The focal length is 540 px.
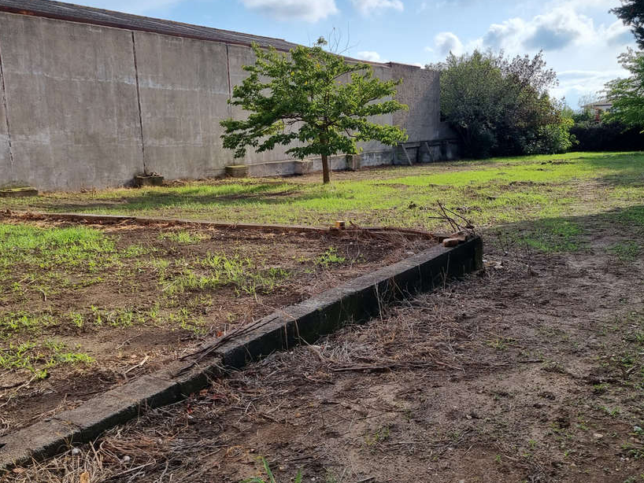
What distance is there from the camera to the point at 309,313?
3.13 metres

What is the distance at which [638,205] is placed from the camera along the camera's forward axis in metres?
8.33

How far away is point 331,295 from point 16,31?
11.4 m

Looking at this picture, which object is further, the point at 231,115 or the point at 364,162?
the point at 364,162

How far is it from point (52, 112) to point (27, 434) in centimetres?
1187

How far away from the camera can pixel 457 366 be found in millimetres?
2780

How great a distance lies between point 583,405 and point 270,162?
16.2 m

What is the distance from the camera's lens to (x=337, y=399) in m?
2.49

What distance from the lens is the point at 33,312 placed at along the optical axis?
3510mm

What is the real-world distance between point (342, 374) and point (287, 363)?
30 cm

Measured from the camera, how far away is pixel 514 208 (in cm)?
846

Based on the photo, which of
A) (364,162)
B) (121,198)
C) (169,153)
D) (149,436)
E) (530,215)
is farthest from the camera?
(364,162)

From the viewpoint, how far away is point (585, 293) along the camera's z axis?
392 centimetres

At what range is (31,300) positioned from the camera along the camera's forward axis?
3792 mm

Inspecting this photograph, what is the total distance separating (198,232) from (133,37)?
31.3 ft

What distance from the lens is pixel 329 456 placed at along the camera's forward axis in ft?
6.64

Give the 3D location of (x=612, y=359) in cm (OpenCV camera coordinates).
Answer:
(148, 60, 276)

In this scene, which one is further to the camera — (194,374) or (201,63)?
(201,63)

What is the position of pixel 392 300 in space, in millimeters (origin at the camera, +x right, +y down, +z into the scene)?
(490, 413, 3756)

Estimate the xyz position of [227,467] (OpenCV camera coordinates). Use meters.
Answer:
(-0.34, 0.82, 1.97)

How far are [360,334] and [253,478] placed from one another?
152 cm

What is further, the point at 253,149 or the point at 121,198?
the point at 253,149

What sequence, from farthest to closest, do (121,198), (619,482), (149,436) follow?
(121,198) → (149,436) → (619,482)
